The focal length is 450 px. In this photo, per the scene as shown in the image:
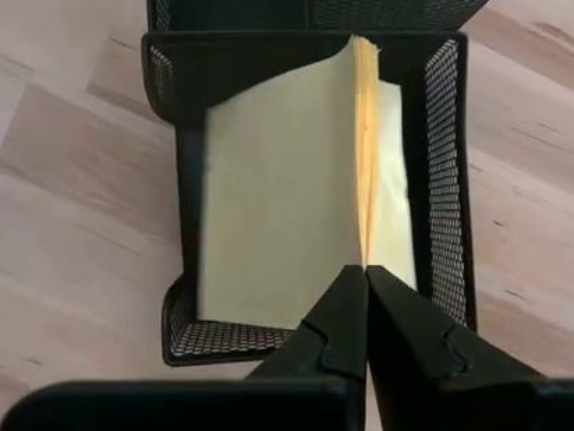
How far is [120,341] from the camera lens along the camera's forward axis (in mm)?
202

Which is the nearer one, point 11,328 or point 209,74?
point 209,74

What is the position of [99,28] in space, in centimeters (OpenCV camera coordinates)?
(-7.8, -7.8, 19.5)

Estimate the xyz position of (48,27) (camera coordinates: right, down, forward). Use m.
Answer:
(-0.099, -0.078, 0.195)

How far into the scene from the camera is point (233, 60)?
15.0 centimetres

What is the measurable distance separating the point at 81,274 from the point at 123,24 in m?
0.107

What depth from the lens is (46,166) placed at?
0.649ft

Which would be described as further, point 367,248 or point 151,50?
point 151,50

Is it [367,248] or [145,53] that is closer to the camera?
[367,248]

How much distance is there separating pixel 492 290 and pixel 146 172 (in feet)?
0.538

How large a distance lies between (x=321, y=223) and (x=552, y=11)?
16.6 cm

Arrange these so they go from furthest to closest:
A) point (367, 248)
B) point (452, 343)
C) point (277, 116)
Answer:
point (277, 116) > point (367, 248) > point (452, 343)

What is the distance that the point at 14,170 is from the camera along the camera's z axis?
0.648 ft

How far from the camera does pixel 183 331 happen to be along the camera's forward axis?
15.4cm

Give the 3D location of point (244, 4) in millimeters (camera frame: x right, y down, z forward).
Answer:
(-17, -85, 182)

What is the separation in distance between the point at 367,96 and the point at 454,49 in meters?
0.049

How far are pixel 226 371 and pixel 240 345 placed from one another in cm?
6.0

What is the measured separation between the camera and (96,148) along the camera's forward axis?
0.198 metres

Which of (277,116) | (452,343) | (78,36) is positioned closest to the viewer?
(452,343)

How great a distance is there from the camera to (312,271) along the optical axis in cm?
12.6

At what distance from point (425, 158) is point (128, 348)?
150 millimetres

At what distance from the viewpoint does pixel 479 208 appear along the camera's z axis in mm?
202

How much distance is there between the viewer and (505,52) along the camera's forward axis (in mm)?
199
